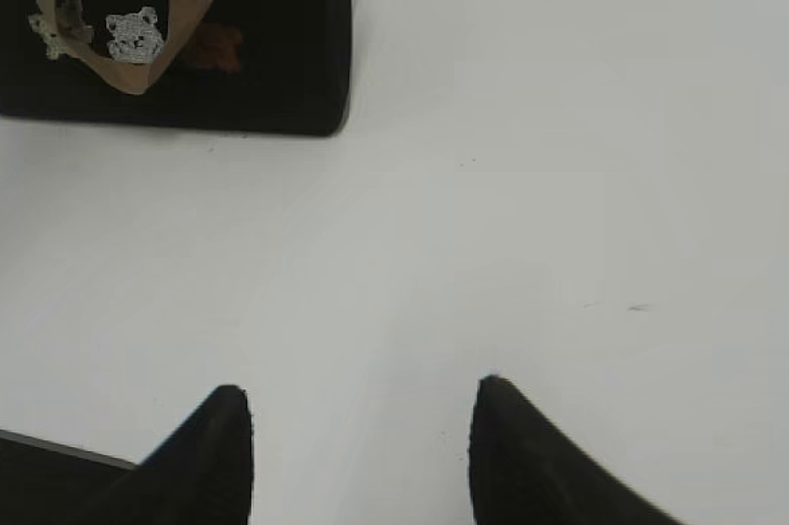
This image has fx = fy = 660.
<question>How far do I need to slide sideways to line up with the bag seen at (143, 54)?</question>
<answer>Left 5.2 in.</answer>
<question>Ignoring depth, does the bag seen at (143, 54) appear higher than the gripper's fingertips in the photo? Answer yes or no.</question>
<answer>Yes.</answer>
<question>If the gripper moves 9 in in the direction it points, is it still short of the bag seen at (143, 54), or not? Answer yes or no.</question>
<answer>Yes.</answer>
